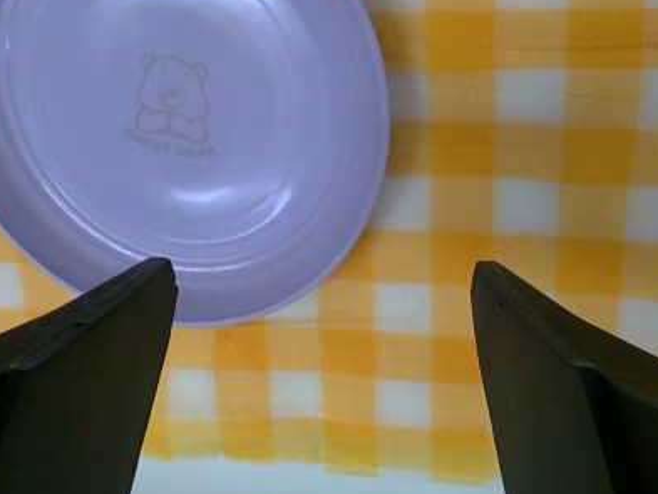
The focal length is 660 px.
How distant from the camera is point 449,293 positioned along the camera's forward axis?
29.1 centimetres

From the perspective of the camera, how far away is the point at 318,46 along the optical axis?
25.1 cm

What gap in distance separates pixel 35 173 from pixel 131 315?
0.213 meters

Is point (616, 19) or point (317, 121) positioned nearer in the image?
point (616, 19)

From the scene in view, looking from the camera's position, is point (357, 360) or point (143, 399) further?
point (357, 360)

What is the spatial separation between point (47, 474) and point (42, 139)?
0.242 m

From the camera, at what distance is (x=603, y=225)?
262 mm

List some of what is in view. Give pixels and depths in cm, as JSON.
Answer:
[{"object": "yellow-and-white checked cloth", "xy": [600, 46], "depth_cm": 23.3}, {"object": "purple plate", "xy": [156, 79], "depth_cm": 27.8}]

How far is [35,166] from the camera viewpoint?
1.002 feet

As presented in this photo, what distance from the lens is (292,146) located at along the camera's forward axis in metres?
0.276

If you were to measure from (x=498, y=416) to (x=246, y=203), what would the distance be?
0.186 metres

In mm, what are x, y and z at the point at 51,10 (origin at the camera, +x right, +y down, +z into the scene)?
(-118, -100, 273)

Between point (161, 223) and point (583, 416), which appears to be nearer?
point (583, 416)

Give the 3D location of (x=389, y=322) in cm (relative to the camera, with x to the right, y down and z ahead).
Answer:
(2.7, 3.4, 30.2)

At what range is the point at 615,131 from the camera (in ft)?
0.800

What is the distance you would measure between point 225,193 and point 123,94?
6.2 centimetres

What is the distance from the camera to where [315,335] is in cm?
31.3

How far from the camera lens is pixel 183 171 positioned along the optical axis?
0.295m
